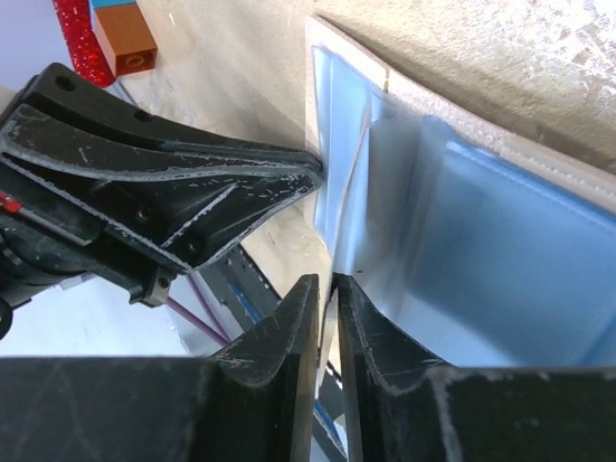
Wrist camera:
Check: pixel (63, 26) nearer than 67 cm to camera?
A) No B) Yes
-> B) Yes
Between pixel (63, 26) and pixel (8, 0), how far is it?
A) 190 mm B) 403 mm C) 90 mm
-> A) 190 mm
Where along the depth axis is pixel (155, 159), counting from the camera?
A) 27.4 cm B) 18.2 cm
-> B) 18.2 cm
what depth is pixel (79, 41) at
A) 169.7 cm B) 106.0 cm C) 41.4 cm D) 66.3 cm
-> C) 41.4 cm
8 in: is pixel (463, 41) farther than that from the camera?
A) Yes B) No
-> B) No
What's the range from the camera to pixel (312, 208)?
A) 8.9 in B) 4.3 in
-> A) 8.9 in
